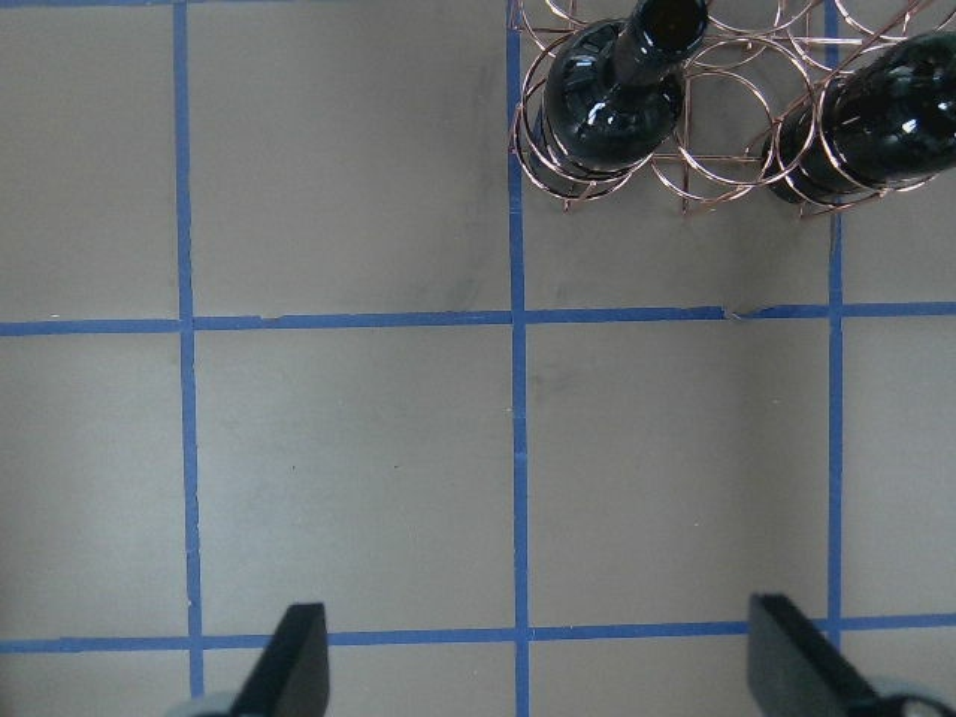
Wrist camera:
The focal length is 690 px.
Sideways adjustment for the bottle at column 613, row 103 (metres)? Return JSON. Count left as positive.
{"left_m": -0.050}
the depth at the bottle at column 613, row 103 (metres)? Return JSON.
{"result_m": 0.327}
